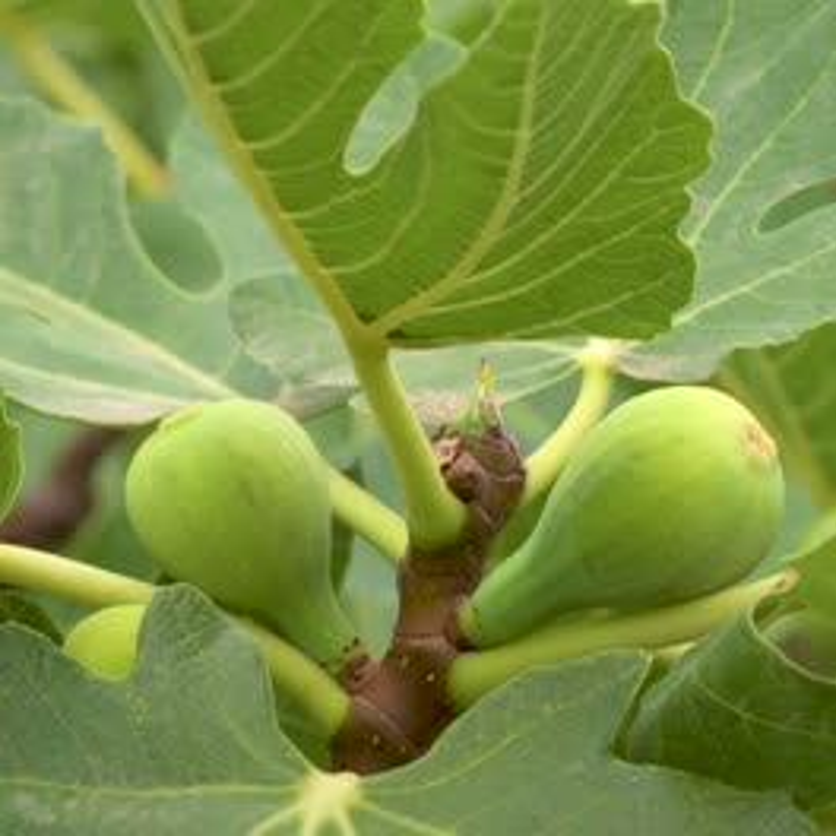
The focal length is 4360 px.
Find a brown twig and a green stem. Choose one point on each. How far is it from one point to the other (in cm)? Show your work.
Brown twig: at (429, 612), depth ≈ 57.6 cm
Green stem: at (603, 638), depth ≈ 56.9 cm
Offset across the image ≈ 2.3 cm
Depth offset = 57.6 − 56.9 = 0.7 cm
Distance = √(offset across the image² + depth offset²) = √(2.3² + 0.7²) = 2.4 cm
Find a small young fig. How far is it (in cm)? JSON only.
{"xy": [641, 517], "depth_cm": 56.0}
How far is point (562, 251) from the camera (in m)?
0.56
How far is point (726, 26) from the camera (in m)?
0.63
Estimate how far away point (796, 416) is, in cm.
75.0
